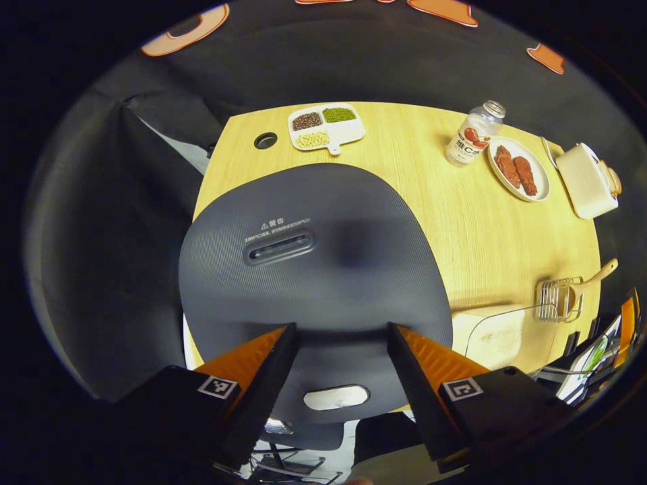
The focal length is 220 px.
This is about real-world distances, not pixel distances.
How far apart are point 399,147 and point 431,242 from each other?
0.237 m

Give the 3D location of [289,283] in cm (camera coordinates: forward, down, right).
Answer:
(16.0, 3.5, -2.6)

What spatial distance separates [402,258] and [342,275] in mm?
48

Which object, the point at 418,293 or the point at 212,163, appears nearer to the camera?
the point at 418,293

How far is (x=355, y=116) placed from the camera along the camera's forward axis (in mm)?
420

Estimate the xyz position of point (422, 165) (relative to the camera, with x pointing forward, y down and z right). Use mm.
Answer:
(374, -179, 196)

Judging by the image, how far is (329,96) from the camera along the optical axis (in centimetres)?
47.7

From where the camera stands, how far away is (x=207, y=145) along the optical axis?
746 mm

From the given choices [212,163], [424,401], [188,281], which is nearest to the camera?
[424,401]

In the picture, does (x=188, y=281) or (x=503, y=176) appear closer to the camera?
(x=188, y=281)

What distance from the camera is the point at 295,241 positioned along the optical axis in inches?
6.59

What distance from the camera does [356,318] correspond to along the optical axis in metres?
0.147

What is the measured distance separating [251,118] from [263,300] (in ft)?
1.911

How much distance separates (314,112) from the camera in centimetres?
44.1

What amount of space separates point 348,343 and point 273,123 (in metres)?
0.562

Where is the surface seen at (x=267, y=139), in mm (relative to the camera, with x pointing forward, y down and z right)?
(456, -284, -141)

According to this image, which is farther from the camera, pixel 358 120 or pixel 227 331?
pixel 358 120

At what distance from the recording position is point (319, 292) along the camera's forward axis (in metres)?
0.155

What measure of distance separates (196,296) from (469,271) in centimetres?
40.1

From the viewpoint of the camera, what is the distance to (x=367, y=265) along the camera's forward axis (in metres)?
0.156

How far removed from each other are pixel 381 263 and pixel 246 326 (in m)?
0.122

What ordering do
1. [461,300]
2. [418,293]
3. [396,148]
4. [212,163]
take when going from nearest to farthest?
[418,293] < [461,300] < [396,148] < [212,163]

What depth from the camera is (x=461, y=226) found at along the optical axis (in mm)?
336
